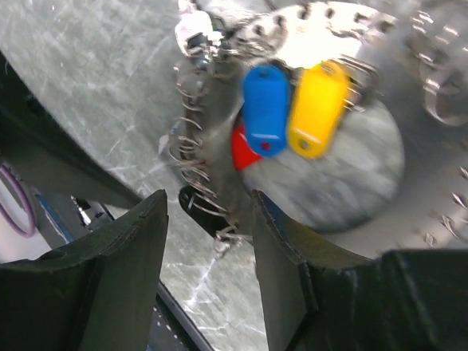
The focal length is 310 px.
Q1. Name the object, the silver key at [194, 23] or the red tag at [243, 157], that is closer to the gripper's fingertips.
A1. red tag

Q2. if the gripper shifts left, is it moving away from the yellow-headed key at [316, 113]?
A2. yes

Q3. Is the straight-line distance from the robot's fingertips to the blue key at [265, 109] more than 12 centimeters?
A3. no

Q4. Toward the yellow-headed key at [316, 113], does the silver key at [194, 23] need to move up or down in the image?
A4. down

